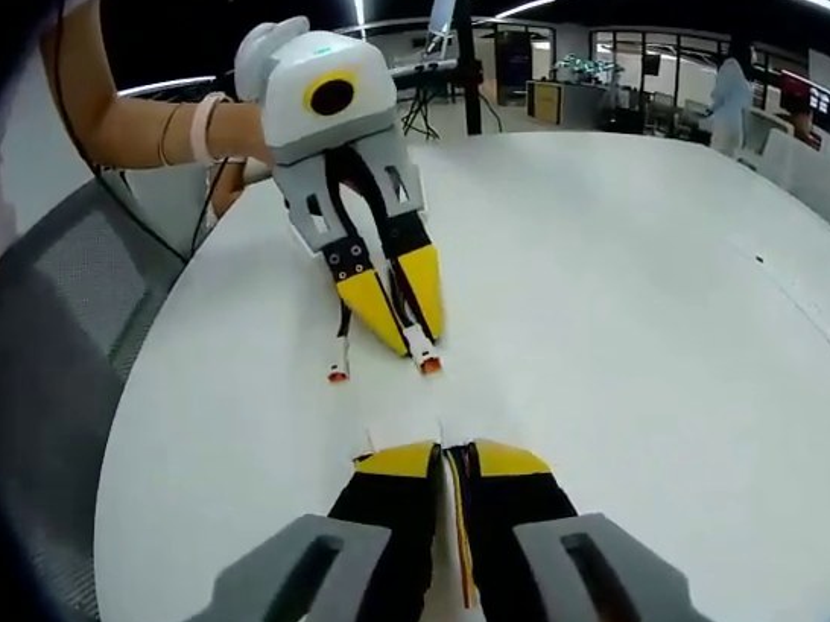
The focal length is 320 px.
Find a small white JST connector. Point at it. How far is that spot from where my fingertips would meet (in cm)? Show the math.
Where the fingertips would meet: pixel (470, 428), depth ≈ 12.8 cm
Small white JST connector: pixel (426, 358), depth ≈ 16.0 cm
Ahead = object depth - fingertip depth = 16.0 - 12.8 = 3.2 cm
Right of the fingertips ≈ -2.0 cm
Down from the fingertips ≈ -2.5 cm
Distance = √(ahead² + right² + down²) = √(3.2² + (-2.0)² + (-2.5)²) = 4.5 cm
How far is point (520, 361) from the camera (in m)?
0.158
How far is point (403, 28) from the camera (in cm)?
403.3
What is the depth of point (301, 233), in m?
0.161
